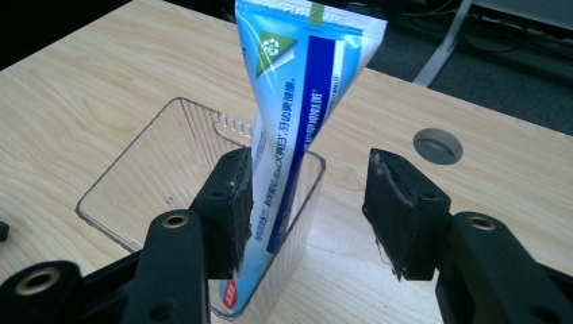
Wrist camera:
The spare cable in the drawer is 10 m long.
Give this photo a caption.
Blue tube in a clear container
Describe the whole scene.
A blue toothpaste-style tube stands upright in a clear plastic container on a light wood-grain table. Two black gripper fingers reach in from the bottom of the view, one on each side of an open gap. The table has a round hole on the right, and a dark floor with a pale metal leg is visible behind it.
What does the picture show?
A black gripper is open near a blue tube that stands in a clear plastic container on a wooden table.
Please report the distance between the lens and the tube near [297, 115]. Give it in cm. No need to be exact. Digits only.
11
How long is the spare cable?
10 m
